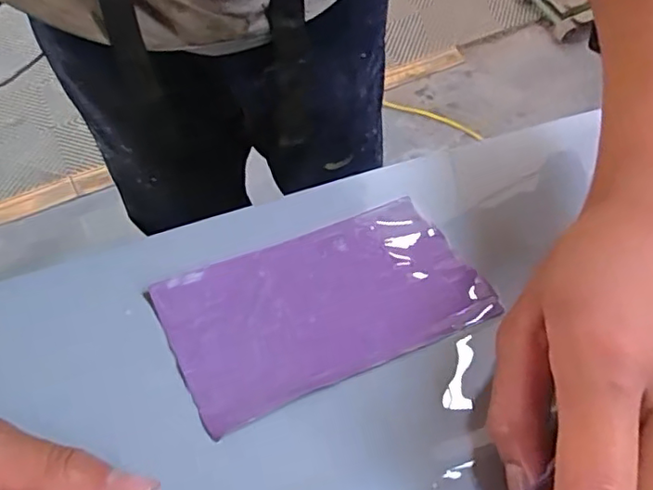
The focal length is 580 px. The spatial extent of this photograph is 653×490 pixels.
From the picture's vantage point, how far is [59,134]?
1526mm

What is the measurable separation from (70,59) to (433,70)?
1380mm

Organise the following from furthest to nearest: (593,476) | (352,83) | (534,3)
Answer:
(534,3) > (352,83) > (593,476)

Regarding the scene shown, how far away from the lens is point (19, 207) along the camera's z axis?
142.3 cm

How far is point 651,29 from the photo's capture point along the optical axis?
243 millimetres

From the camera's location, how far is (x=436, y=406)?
228mm

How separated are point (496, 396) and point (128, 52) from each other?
0.470 m

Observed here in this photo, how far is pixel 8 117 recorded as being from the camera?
152.9cm

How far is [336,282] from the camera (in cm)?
26.9

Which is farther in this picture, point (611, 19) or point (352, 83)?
point (352, 83)

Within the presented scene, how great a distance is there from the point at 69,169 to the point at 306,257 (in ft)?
4.566

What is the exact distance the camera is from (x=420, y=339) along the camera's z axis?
0.251 m

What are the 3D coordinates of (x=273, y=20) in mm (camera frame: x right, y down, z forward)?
(-49, -207, 537)

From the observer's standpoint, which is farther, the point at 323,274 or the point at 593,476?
the point at 323,274

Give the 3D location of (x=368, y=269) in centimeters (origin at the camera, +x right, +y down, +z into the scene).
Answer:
(2.0, 1.2, 27.8)

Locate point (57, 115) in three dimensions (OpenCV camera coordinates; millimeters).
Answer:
(-713, -344, 1540)

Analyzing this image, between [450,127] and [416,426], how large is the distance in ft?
5.022

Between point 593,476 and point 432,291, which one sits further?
point 432,291

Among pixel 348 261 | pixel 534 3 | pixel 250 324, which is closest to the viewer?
pixel 250 324

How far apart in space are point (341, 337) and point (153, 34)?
41.6cm

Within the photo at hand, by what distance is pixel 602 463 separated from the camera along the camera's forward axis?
150mm

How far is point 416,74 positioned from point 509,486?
66.70 inches

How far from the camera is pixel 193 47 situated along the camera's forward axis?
0.561 meters
